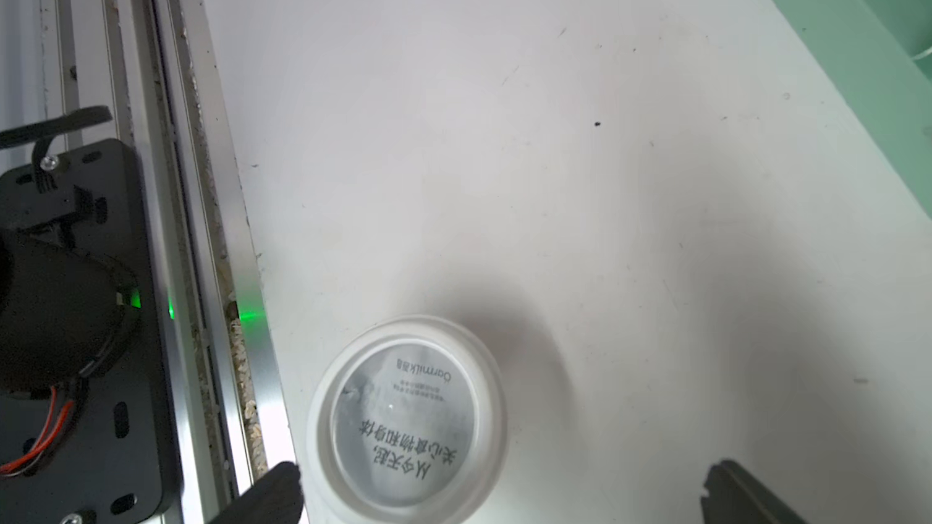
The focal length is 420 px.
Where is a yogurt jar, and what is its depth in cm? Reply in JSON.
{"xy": [403, 457], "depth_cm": 14.0}
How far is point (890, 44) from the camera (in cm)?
24.6
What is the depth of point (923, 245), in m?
0.246
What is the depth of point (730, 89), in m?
0.276
